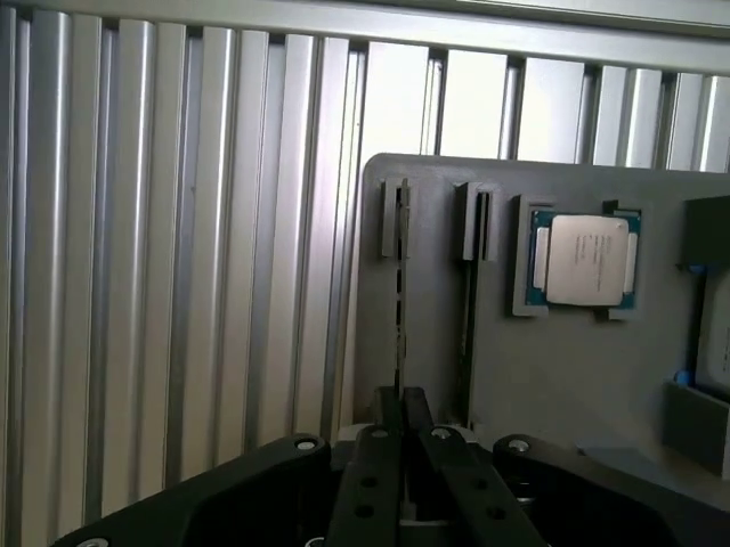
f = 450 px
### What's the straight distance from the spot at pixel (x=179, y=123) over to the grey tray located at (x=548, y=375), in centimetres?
23 cm

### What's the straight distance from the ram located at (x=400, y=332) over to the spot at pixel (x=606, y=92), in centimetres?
16 cm

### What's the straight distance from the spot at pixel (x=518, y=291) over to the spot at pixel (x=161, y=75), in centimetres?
20 cm

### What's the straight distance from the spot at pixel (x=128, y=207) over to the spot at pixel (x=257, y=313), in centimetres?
8 cm

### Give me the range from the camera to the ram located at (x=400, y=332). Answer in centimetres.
22 cm

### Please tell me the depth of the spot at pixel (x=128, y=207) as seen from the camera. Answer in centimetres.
22 cm

